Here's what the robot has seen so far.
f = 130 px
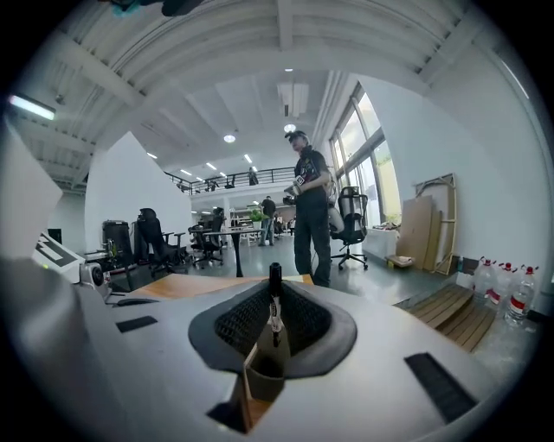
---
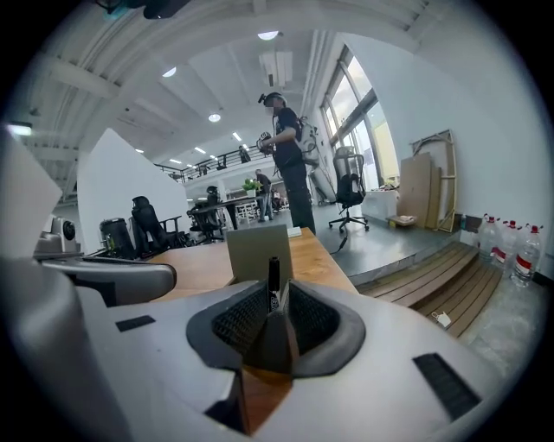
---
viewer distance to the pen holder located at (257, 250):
0.6 ft
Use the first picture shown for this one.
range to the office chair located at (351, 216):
5.8 ft
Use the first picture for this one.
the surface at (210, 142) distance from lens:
18.8 ft
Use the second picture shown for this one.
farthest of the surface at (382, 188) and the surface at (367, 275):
the surface at (382, 188)
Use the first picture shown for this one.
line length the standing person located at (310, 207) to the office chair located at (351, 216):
2.9 ft
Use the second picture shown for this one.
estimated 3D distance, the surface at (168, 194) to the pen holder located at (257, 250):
17.6 ft
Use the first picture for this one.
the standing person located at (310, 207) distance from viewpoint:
4.2 ft
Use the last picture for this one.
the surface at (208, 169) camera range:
20.5 ft
